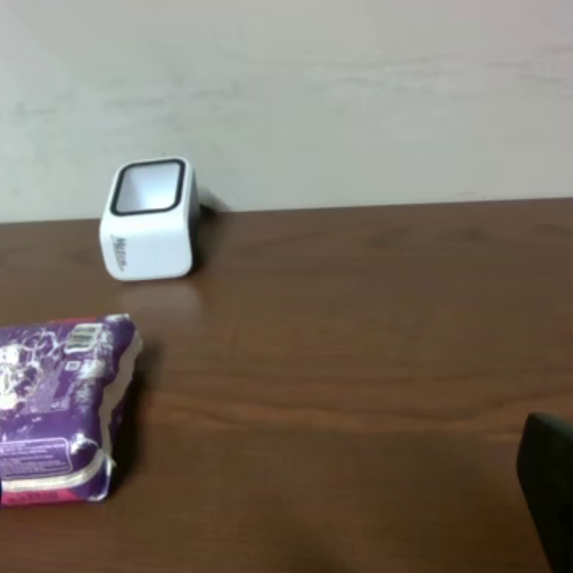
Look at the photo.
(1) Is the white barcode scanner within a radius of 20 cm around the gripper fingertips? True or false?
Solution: false
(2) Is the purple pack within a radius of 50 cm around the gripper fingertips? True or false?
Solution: true
